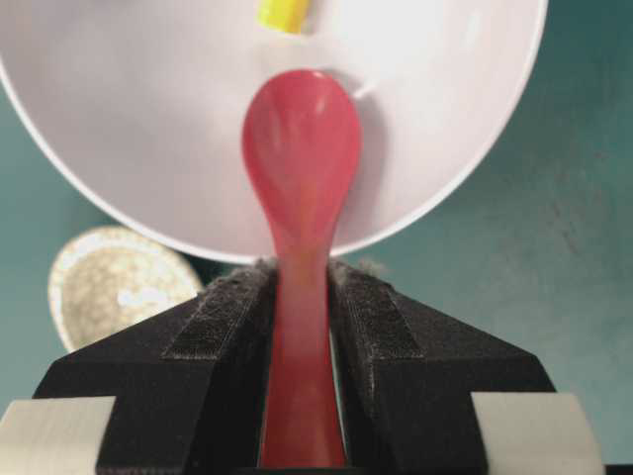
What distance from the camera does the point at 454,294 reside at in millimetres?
283

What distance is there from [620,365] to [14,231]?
0.278 meters

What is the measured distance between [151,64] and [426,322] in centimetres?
16.5

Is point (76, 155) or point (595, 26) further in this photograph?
point (595, 26)

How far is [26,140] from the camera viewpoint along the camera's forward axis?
0.270 metres

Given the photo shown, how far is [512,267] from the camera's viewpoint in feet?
0.908

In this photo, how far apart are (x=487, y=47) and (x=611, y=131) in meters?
0.089

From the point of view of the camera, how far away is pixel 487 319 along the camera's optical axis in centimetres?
28.6

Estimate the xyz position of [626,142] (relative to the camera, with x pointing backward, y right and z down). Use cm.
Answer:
(-25.6, 12.5, -4.1)

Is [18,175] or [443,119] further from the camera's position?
[18,175]

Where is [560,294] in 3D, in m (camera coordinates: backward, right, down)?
(-0.279, 0.108, 0.021)

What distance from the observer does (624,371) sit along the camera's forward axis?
11.35 inches

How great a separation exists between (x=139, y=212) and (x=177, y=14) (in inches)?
3.05

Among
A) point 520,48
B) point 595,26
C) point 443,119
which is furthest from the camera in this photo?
point 595,26

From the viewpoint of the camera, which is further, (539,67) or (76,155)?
(539,67)

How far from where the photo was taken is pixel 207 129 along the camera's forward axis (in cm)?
23.6

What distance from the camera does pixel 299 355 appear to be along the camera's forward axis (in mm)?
151

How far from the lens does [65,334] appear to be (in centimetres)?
27.1

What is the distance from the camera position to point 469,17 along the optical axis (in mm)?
203

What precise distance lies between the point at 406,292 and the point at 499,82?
117 millimetres

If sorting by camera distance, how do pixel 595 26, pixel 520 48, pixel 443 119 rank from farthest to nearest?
pixel 595 26, pixel 443 119, pixel 520 48

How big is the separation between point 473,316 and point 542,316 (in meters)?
0.030

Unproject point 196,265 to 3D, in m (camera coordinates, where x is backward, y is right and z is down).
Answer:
(-0.283, -0.051, 0.008)
